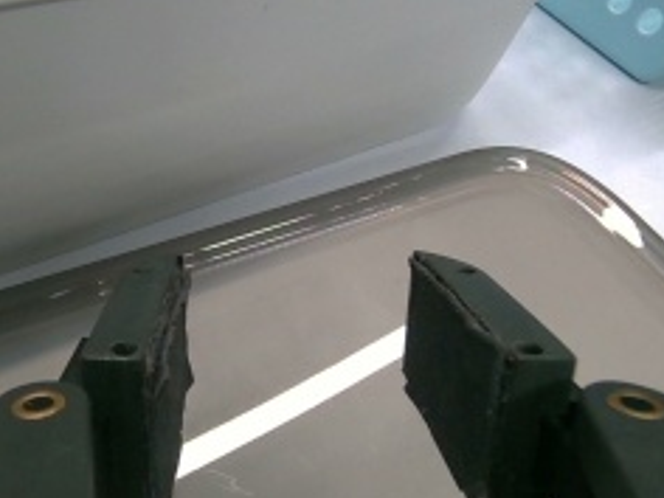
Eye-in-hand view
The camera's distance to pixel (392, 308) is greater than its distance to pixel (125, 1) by 66 millimeters.
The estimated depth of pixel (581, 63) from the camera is 273 millimeters.
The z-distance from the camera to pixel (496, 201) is 203 millimeters.
